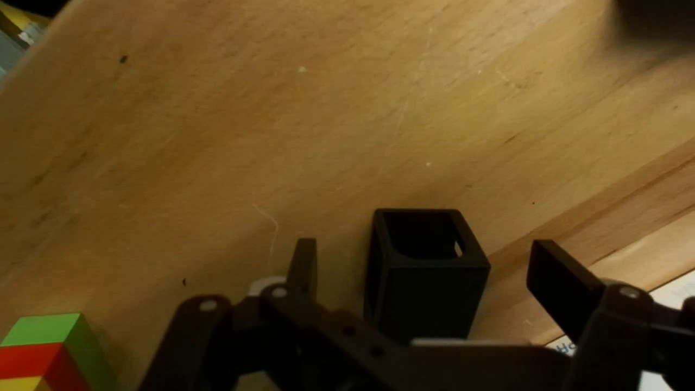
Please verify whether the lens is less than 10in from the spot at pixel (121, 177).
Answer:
Yep
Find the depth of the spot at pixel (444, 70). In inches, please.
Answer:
Roughly 6.4in
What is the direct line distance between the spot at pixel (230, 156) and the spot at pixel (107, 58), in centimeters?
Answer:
Roughly 5.7cm
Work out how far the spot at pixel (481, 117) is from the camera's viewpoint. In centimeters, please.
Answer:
Roughly 17.7cm
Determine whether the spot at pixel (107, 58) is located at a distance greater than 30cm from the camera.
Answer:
Nope
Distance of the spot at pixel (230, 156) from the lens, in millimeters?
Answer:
Roughly 175mm
